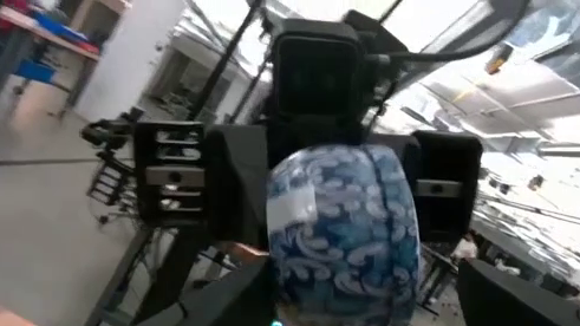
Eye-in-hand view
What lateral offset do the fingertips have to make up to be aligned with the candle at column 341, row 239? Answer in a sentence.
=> The TCP must translate sideways to align with the candle at column 341, row 239, by 0.8 centimeters left.
